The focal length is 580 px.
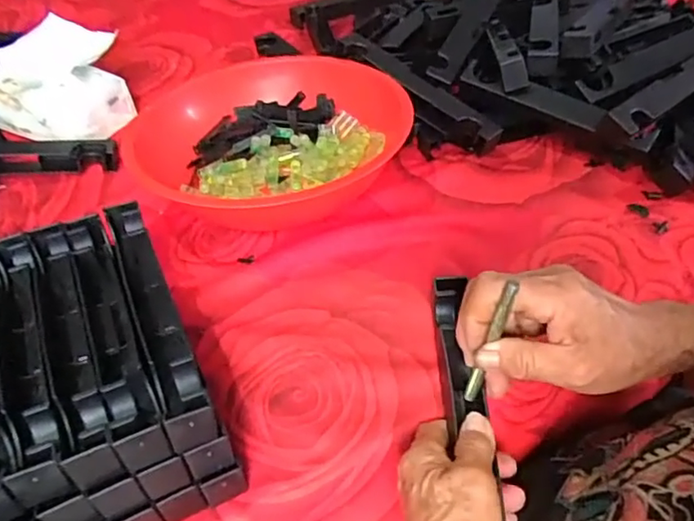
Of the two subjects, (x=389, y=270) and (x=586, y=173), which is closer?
(x=389, y=270)

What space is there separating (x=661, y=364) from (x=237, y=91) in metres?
0.473

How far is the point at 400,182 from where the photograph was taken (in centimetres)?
55.6

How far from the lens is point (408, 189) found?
21.48 inches

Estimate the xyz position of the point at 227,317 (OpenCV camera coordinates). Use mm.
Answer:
(-93, 45, 455)

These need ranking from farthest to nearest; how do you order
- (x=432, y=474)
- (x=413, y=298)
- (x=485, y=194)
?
(x=485, y=194)
(x=413, y=298)
(x=432, y=474)

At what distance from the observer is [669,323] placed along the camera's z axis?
0.321 meters

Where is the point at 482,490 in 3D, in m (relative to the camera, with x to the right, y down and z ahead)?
(0.068, 0.114, 0.287)

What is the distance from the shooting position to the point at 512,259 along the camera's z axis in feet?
1.612

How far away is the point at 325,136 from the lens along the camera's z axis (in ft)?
1.886

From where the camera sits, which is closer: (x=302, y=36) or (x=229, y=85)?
(x=229, y=85)

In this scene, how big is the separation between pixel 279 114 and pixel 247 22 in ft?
1.416

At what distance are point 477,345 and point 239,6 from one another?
870 millimetres

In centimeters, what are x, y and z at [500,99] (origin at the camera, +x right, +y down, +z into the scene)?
(15.5, -16.2, 58.5)

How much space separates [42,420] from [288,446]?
0.142m

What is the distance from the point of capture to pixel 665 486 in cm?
26.2

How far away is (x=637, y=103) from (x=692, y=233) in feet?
0.428

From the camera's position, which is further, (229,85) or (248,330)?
(229,85)

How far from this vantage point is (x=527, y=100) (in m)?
0.580

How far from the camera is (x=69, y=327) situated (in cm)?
36.6

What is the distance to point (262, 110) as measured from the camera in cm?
60.7

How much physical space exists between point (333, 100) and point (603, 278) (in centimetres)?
32.3

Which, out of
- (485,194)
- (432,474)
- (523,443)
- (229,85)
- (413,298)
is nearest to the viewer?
(432,474)
